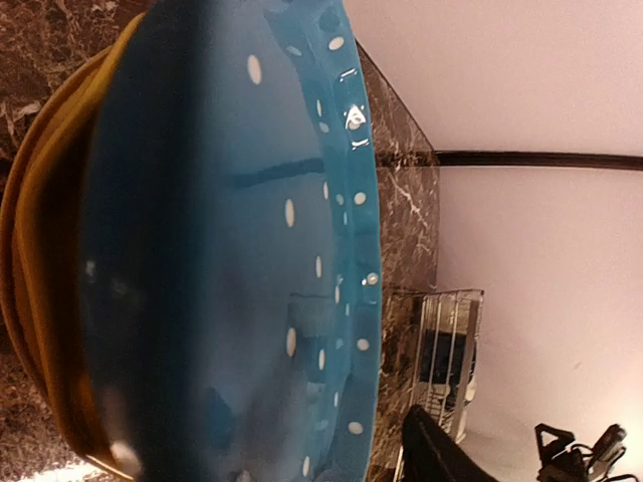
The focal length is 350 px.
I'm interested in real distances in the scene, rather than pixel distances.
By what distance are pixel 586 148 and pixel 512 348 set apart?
1.678 ft

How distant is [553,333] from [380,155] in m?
0.667

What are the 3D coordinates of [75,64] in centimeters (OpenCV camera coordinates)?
(-8.7, -6.5, 9.4)

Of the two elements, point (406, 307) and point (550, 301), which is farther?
point (550, 301)

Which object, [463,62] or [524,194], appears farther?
[524,194]

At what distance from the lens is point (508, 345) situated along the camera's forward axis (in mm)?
729

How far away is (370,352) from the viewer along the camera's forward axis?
18.4 centimetres

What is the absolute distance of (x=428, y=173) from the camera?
62.7cm

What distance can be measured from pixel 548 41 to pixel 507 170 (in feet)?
1.680

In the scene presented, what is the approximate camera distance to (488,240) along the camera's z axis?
0.771m

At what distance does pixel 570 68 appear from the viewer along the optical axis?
12.91 inches

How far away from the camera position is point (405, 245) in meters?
0.491

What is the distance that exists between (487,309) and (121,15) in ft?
2.853

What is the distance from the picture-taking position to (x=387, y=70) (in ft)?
1.401

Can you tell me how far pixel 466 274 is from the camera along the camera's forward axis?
79.4cm

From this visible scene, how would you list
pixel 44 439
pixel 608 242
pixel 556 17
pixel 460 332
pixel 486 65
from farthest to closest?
pixel 608 242
pixel 460 332
pixel 486 65
pixel 556 17
pixel 44 439

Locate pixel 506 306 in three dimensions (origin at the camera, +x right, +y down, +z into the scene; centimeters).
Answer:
(47.2, 15.7, 74.0)

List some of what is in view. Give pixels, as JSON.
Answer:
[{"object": "yellow plates", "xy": [40, 251]}, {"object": "blue white-dotted plate", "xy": [231, 261]}]
